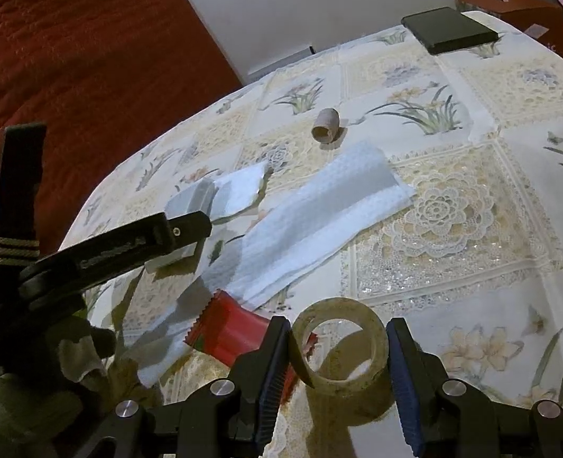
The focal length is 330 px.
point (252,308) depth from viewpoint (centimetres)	17.3
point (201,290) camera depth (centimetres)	20.5
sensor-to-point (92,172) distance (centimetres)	83.4
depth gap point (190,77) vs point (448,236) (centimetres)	118.7
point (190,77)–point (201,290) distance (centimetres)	138.2
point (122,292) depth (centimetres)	26.6
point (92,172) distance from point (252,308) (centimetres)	88.2
